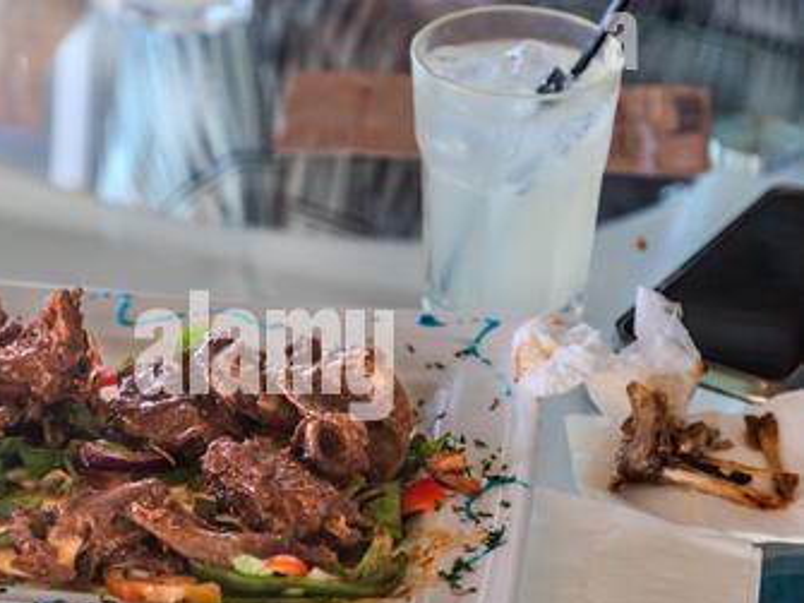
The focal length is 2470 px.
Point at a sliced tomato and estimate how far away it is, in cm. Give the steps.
Pixel: (164, 589)
Endpoints: (106, 584), (222, 596)
Size in the image = sqrt((222 - 106)^2 + (596 - 584)^2) = 117 px
Physical size ≈ 4.2 cm
Distance from the camera = focal length * physical size / size in the image = 2470 * 4.2 / 117 = 88.7 cm
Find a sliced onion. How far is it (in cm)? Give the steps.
Pixel: (118, 457)
Endpoints: (78, 452), (169, 467)
Size in the image = sqrt((169 - 78)^2 + (467 - 452)^2) = 92 px
Physical size ≈ 3.5 cm
Distance from the camera = focal length * physical size / size in the image = 2470 * 3.5 / 92 = 94.0 cm
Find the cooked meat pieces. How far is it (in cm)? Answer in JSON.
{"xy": [3, 375], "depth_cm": 95.3}
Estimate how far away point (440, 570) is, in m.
0.889
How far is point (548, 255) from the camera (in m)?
1.062
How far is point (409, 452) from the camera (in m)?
0.944
